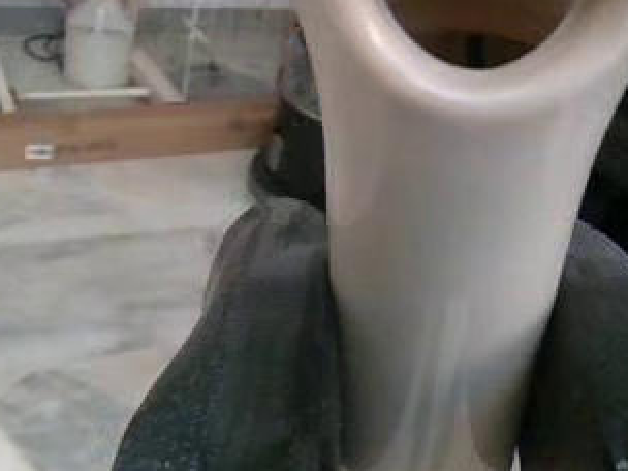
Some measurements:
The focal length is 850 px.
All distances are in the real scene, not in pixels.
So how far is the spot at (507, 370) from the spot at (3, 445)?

107.4 centimetres.

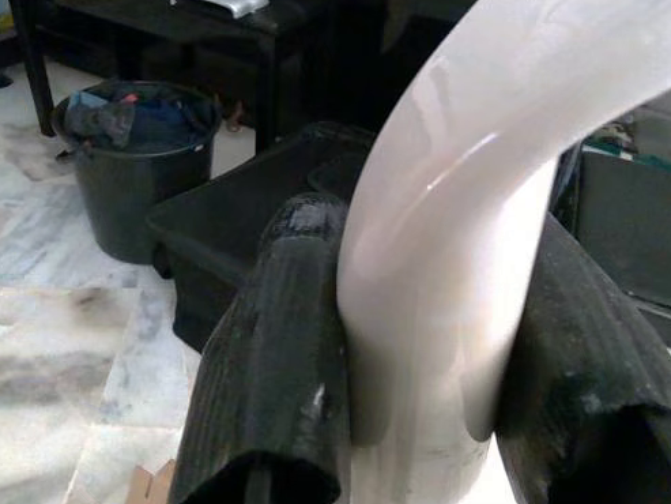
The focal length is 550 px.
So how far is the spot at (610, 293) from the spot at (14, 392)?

94.0 centimetres.

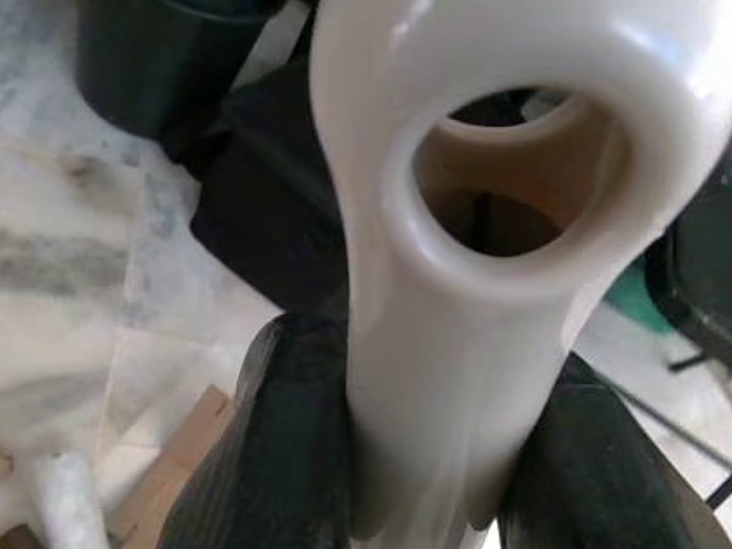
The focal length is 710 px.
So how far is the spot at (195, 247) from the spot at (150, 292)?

10.4 centimetres.

